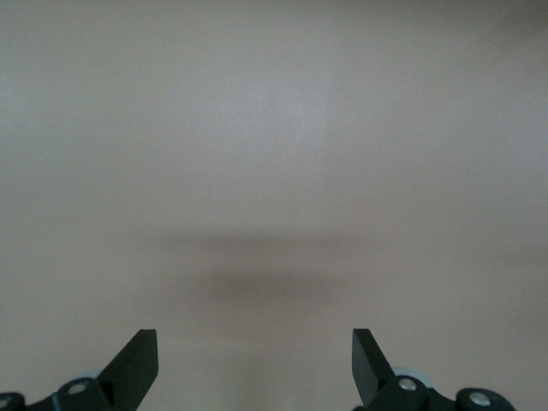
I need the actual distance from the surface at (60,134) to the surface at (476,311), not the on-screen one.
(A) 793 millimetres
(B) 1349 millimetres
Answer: A
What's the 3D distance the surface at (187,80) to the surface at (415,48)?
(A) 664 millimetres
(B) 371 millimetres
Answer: B
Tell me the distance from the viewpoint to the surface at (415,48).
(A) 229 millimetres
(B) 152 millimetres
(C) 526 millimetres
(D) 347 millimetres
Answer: C
